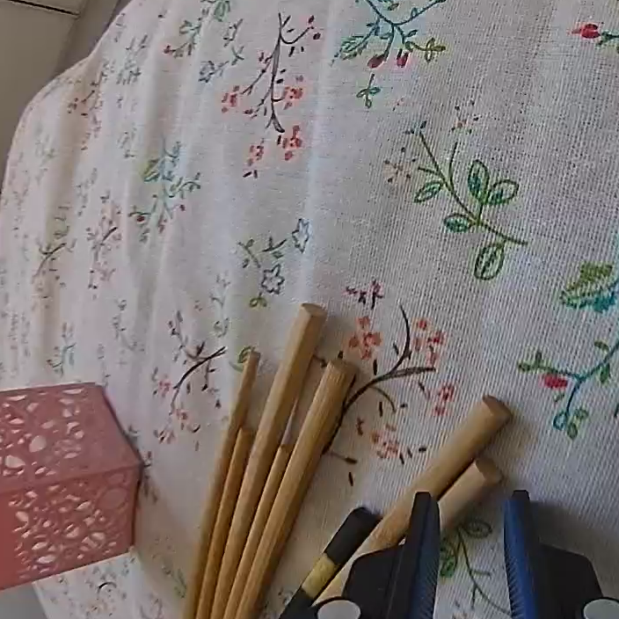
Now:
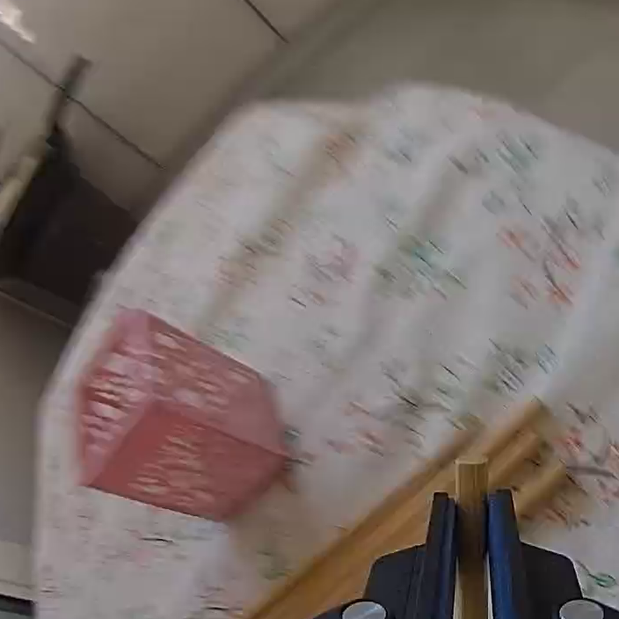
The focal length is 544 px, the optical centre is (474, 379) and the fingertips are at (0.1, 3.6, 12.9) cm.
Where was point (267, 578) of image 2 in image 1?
[180, 598]
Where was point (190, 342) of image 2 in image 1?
[9, 396]
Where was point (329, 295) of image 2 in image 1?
[110, 266]
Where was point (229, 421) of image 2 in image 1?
[85, 451]
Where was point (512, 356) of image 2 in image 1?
[265, 251]
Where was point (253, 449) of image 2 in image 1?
[105, 474]
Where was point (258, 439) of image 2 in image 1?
[110, 457]
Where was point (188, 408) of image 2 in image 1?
[17, 474]
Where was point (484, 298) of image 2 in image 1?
[221, 191]
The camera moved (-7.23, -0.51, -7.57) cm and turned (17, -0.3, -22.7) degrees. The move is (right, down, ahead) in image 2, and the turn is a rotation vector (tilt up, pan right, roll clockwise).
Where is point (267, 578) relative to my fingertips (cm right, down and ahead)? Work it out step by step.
Match in image 1: (180, 598)
Lens distortion: too large to triangulate
Estimated depth ≈ 26.5 cm
Right of the camera ≈ -11.2 cm
Down from the camera ≈ 10.8 cm
Offset = (right, down, depth) − fingertips = (-11.2, 10.8, 26.5) − (0.1, 3.6, 12.9) = (-11.3, 7.2, 13.6) cm
Between the fingers? no
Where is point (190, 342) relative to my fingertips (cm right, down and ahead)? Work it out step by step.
Match in image 1: (9, 396)
Lens distortion: too large to triangulate
Estimated depth ≈ 27.0 cm
Right of the camera ≈ -15.7 cm
Down from the camera ≈ -2.0 cm
Offset = (right, down, depth) − fingertips = (-15.7, -2.0, 27.0) − (0.1, 3.6, 12.9) = (-15.8, -5.6, 14.1) cm
Between the fingers? no
